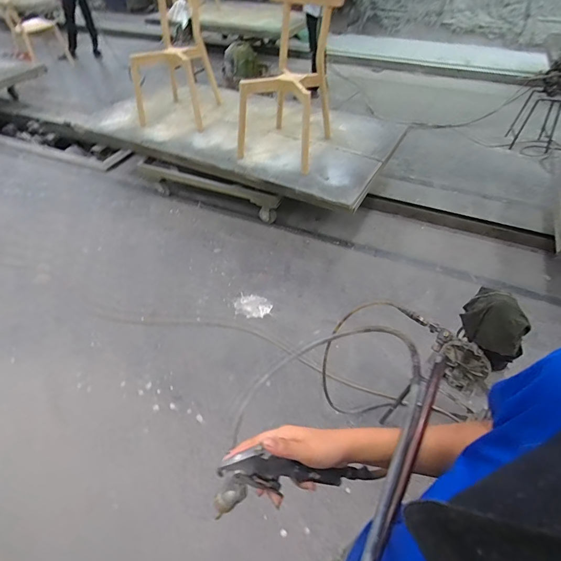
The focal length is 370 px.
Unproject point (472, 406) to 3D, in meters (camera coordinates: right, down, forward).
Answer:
(0.608, 0.397, 1.179)

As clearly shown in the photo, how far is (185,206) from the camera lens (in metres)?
2.504

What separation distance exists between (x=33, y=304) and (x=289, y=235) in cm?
143.1

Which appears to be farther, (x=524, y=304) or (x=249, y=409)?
(x=524, y=304)

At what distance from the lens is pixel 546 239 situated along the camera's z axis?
2.404m

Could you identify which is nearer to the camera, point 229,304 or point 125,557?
point 125,557

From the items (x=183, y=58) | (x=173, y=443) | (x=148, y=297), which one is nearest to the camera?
(x=173, y=443)

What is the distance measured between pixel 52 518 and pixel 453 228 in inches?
97.43

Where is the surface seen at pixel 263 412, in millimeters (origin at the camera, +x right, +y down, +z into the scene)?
(-71, 550, 1548)

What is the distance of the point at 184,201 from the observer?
8.309 ft

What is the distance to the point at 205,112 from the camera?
8.590ft

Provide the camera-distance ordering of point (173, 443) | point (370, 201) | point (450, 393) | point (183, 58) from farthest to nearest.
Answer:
point (370, 201) → point (183, 58) → point (173, 443) → point (450, 393)

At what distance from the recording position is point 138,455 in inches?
56.57

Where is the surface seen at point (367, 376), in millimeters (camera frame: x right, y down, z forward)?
(420, 460, 1793)

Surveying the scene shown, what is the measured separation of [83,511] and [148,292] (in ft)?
3.205

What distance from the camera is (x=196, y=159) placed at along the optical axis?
2.178 metres

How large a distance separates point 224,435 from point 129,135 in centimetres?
182.2

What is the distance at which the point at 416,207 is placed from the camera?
98.56 inches

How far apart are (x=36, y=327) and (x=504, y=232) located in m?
2.754

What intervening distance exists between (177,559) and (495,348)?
1242mm

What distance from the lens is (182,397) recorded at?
1.600 meters

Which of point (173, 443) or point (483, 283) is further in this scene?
point (483, 283)

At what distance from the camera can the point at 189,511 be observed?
134.2 cm
